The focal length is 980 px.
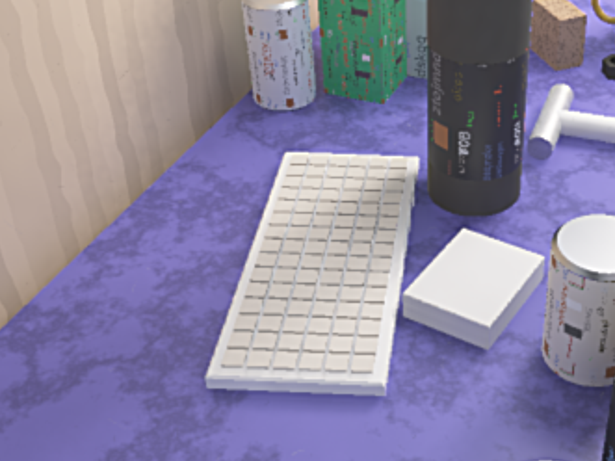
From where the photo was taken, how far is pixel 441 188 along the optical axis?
0.881m

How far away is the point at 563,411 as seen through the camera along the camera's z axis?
2.255 feet

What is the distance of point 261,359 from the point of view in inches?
28.93

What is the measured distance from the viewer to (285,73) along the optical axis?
102.0cm

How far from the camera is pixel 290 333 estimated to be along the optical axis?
2.486ft

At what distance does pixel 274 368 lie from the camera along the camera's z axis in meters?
0.729

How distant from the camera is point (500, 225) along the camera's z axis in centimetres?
86.6

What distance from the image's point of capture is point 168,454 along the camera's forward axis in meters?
0.695

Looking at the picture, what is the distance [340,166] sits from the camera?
3.062 ft
